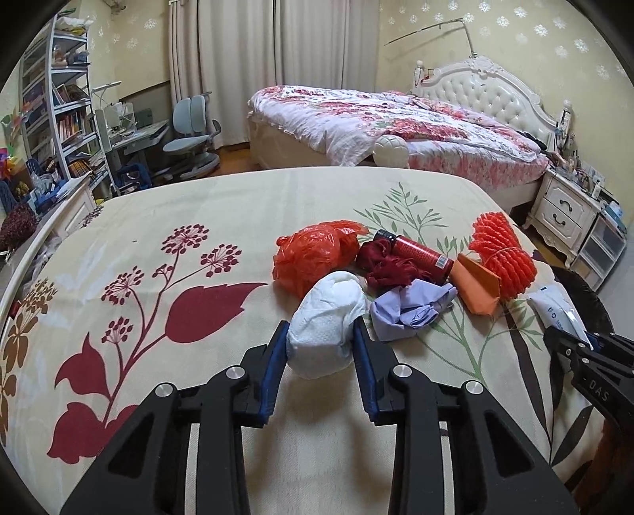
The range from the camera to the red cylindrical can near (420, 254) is 18.1 cm.
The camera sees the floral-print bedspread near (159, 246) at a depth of 22.7 cm.
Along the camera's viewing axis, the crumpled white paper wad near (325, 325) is 10.4 cm out.
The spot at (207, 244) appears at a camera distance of 22.6 cm.
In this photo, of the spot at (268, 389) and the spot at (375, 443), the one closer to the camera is the spot at (268, 389).
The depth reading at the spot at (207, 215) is 26.7 cm.
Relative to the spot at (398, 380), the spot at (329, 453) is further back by 2.8 cm.
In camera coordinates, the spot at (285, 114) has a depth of 96.7 cm.
